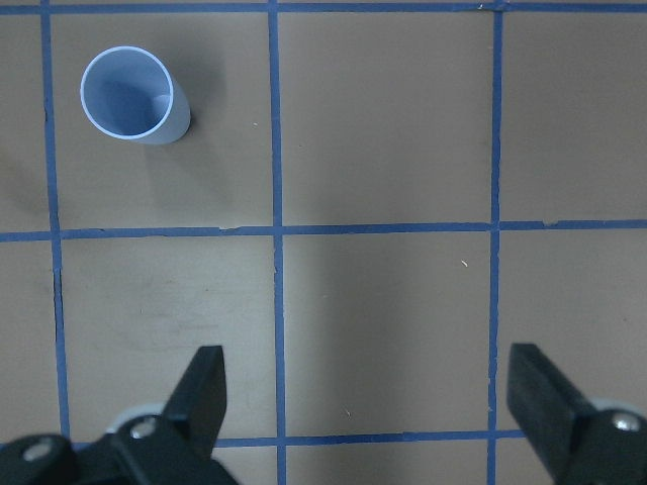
Are my finger tips less than 260 mm off from the cup?
[a] No
[b] Yes
a
